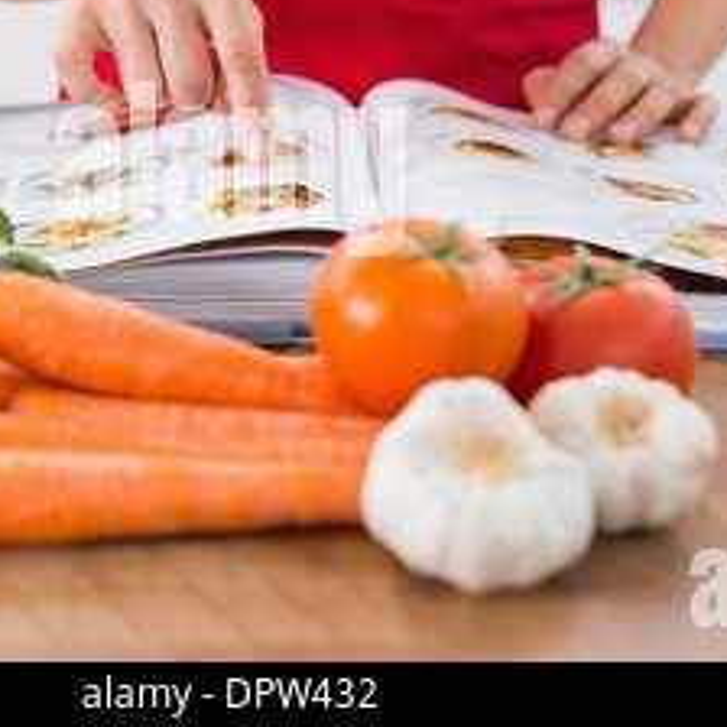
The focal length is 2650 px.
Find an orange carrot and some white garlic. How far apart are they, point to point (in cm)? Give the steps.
Orange carrot: pixel (118, 494), depth ≈ 80.3 cm
White garlic: pixel (475, 491), depth ≈ 77.0 cm
Offset across the image ≈ 10.5 cm
Depth offset = 80.3 − 77.0 = 3.3 cm
Distance = √(offset across the image² + depth offset²) = √(10.5² + 3.3²) = 11.0 cm
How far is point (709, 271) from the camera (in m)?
1.012
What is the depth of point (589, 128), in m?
1.225
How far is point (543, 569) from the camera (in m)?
0.775
